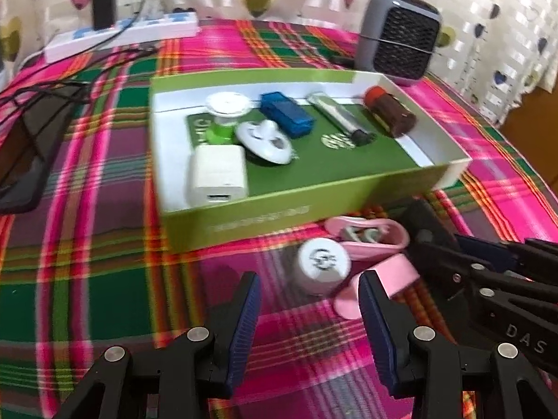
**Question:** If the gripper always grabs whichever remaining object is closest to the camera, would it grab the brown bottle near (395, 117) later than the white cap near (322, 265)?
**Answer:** Yes.

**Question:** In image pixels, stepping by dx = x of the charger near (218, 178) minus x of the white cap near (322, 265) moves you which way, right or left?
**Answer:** Left.

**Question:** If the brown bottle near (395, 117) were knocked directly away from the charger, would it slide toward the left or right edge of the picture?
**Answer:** Right.

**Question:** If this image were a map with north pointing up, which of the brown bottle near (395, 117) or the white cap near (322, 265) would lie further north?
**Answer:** The brown bottle.

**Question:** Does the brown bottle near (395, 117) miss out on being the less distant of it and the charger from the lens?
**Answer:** Yes.

